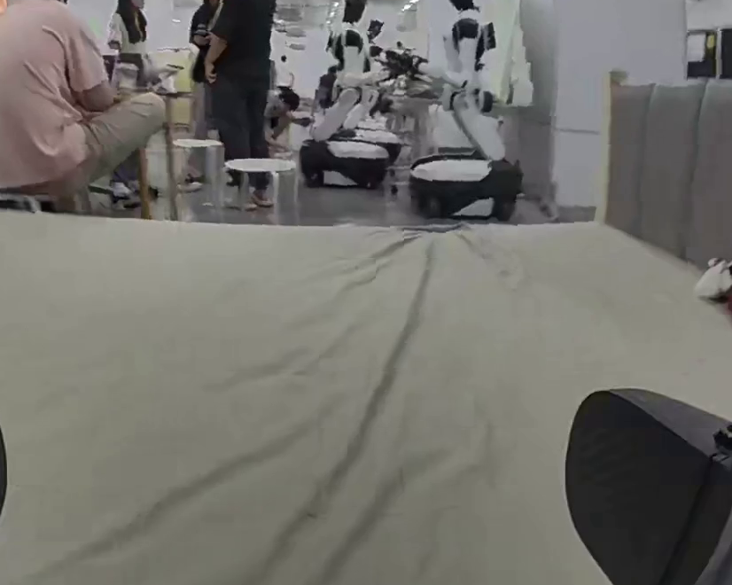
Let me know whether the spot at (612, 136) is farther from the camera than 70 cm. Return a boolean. True
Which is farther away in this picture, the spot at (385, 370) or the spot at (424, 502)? The spot at (385, 370)
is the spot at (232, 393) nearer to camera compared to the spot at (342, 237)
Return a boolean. True
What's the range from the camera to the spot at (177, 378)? 50.6 cm
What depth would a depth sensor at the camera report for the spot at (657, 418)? 8.5 cm
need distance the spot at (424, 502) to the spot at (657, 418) 32.6 cm
